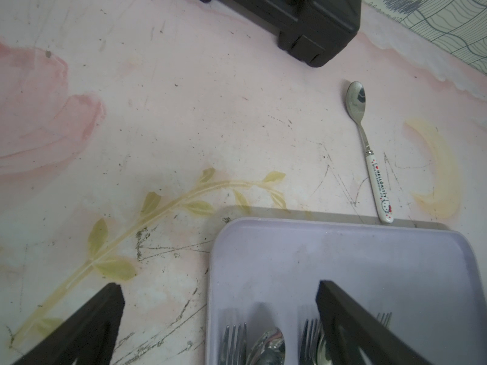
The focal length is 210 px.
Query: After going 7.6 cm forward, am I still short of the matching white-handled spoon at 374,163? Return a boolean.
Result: True
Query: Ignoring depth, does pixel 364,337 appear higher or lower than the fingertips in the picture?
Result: Lower.
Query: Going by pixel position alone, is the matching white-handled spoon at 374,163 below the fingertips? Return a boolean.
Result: False.
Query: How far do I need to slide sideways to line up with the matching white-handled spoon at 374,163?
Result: 197 mm right.
